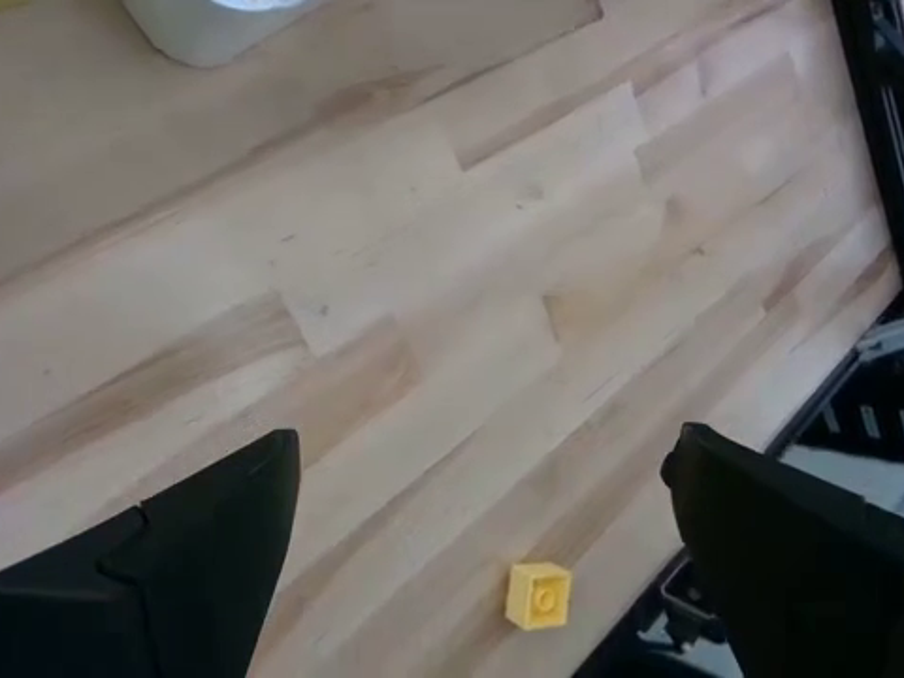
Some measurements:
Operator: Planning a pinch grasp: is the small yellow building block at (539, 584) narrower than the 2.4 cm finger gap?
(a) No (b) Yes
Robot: a
